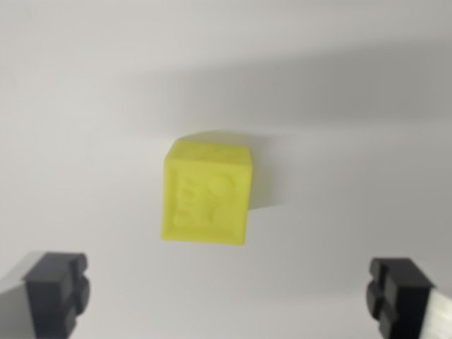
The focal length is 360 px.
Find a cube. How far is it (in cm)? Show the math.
Location: (207, 176)
Edges: (164, 189), (248, 194)
Apparent size = √((248 − 164)² + (194 − 189)²) = 84 px
Actual size ≈ 5.2 cm
Distance = focal length × actual size / apparent size = 360 × 5.2 / 84 = 22.3 cm
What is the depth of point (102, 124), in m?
0.26
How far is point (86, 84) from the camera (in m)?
0.25
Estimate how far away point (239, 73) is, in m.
0.25
